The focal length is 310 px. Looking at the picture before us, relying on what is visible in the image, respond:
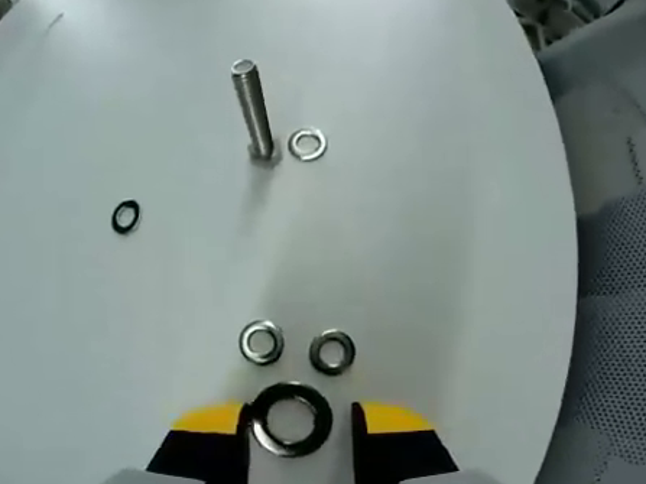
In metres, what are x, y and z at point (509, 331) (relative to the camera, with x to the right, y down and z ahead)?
(0.096, 0.043, 0.130)

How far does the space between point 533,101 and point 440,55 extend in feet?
0.27

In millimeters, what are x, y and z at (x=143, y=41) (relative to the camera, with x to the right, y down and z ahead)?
(-138, -168, 176)

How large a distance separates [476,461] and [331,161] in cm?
17.1

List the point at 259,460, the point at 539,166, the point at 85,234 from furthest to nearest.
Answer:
the point at 539,166 → the point at 85,234 → the point at 259,460

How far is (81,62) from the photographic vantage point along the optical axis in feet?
0.57

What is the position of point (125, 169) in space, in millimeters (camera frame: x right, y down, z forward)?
(-110, -43, 143)

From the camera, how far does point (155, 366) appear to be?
0.12m

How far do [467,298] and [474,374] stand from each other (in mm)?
37

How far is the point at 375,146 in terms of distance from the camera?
151 millimetres

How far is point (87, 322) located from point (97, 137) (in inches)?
4.59

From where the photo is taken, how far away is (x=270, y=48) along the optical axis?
17.0cm

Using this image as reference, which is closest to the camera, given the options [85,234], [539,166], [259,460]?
[259,460]

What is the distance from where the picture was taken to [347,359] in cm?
12.3

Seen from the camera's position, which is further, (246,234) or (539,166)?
(539,166)

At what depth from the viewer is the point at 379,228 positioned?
139 millimetres

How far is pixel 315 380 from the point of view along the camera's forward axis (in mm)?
120

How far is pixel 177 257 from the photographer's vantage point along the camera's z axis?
131 mm

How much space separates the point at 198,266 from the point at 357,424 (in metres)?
0.10

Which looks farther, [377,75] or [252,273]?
[377,75]

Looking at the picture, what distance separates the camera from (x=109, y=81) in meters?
0.16

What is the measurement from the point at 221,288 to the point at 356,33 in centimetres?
18.7

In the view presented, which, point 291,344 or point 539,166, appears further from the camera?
point 539,166
